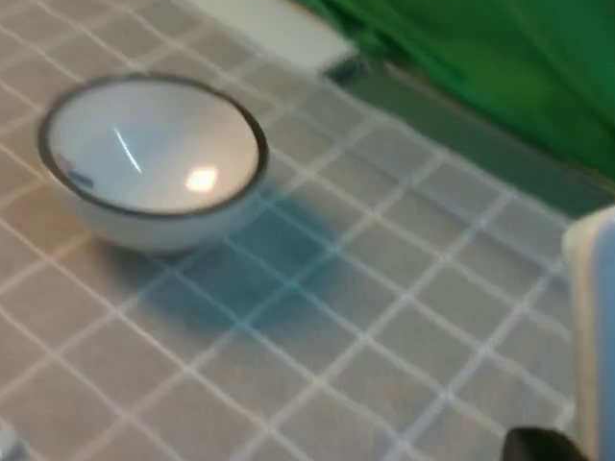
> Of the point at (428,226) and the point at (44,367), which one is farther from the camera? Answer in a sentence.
It would be the point at (428,226).
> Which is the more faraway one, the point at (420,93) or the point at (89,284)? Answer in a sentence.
The point at (420,93) lies farther out.
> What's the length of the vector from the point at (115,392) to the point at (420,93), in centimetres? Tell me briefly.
Roughly 31.5 cm in a straight line.
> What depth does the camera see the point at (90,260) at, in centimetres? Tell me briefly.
44.4 cm or so.
